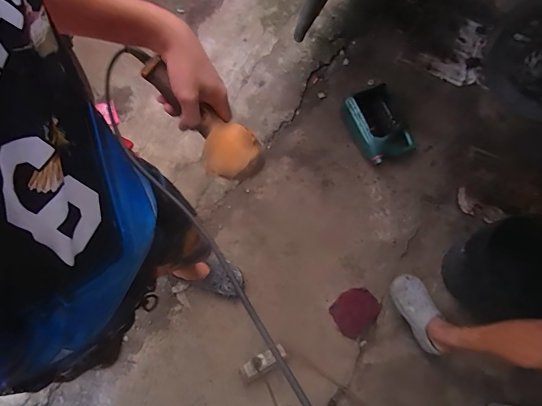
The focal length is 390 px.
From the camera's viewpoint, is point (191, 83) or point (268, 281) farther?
point (268, 281)

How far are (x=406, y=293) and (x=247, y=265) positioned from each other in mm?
513

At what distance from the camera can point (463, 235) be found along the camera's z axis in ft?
4.71

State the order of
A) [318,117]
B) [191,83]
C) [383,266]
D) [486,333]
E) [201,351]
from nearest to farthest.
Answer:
1. [191,83]
2. [486,333]
3. [201,351]
4. [383,266]
5. [318,117]

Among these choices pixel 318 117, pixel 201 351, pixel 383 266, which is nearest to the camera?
pixel 201 351

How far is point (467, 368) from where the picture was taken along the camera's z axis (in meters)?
1.31

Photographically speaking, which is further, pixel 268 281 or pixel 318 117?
pixel 318 117

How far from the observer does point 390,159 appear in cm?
149.5

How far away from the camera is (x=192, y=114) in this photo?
0.47 m

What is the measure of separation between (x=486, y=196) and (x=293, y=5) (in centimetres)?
106.5

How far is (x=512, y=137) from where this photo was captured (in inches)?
60.37

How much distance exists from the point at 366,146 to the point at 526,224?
53.4 cm

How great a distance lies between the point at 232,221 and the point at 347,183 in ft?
1.47

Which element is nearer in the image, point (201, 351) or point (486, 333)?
point (486, 333)

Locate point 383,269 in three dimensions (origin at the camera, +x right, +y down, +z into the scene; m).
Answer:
(0.384, 0.232, 1.383)

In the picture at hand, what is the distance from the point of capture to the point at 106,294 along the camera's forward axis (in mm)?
367

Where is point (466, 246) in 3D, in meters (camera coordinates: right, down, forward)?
(0.627, 0.142, 1.316)

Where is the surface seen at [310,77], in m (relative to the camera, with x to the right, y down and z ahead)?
(0.155, -0.502, 1.570)

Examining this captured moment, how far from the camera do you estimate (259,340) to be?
1.25m

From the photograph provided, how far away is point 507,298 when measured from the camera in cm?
126.1

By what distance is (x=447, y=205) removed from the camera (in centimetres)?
147.0

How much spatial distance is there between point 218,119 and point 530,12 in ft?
4.66

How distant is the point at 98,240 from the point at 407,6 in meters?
1.79
